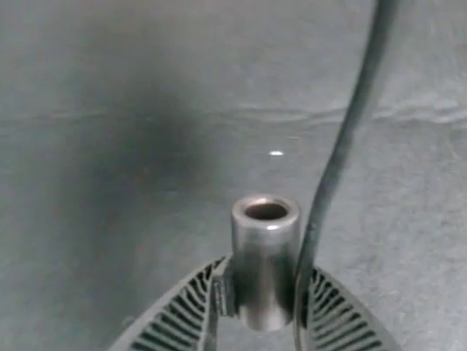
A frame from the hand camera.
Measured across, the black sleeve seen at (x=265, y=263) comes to 2.0 centimetres.
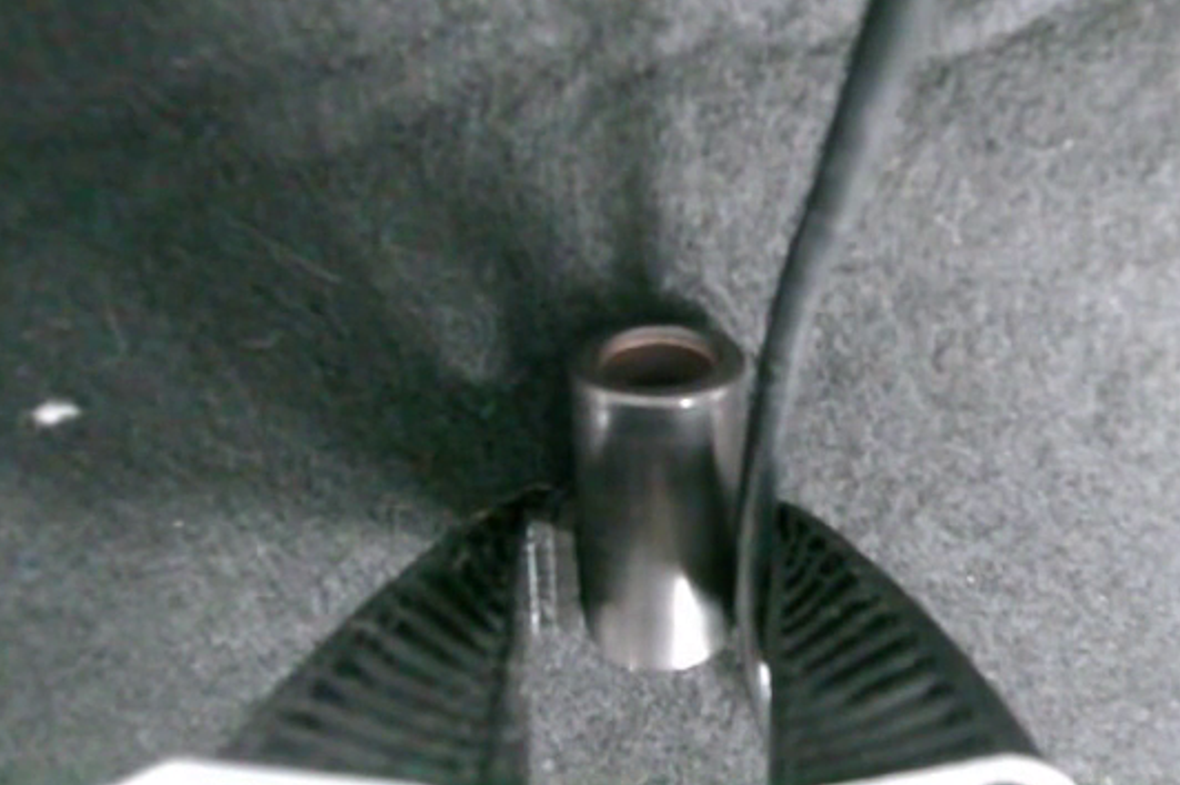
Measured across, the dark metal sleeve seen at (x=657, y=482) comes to 1.9 centimetres.
